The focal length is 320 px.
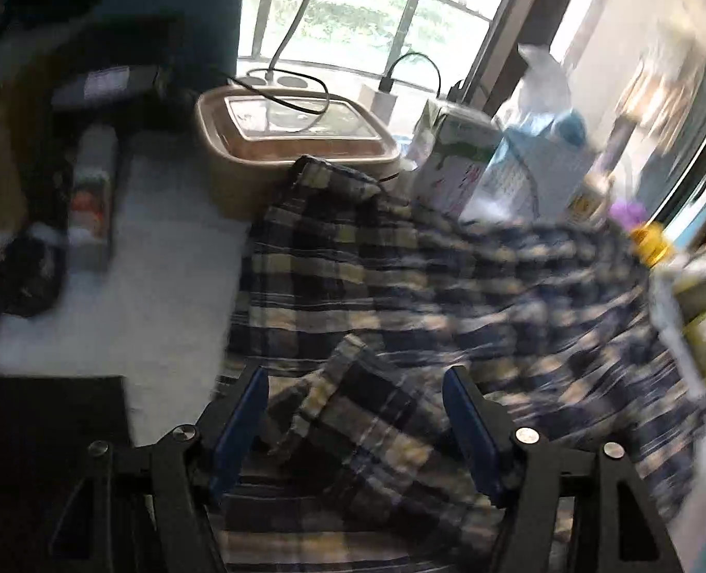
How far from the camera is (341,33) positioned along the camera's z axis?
138.9 centimetres

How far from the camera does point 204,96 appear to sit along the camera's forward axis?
0.199m

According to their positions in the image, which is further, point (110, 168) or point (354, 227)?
point (354, 227)

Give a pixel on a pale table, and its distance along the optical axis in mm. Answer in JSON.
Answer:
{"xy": [162, 279], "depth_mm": 174}

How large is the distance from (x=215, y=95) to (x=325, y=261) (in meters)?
0.166

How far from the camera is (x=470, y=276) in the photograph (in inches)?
9.20

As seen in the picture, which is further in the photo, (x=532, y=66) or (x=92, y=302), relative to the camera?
(x=532, y=66)

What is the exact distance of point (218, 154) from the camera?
0.183 meters

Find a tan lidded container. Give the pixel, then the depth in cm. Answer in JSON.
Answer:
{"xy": [297, 139], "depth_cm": 21.4}

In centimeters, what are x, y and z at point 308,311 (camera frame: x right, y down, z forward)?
(-2.6, 1.5, 18.5)

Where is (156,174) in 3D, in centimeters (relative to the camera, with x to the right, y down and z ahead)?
(-17.5, -10.0, 23.1)

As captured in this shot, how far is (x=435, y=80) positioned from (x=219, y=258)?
2.101m

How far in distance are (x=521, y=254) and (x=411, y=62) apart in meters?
1.897

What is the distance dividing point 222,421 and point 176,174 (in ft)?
0.796

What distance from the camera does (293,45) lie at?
1412mm

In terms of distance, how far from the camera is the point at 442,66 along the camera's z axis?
161.7 cm

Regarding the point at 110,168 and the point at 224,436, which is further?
the point at 110,168

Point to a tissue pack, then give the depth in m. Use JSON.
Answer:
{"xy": [529, 165], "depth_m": 0.314}

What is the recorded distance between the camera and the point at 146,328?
15.1cm

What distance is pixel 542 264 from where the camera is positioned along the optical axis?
0.264 metres
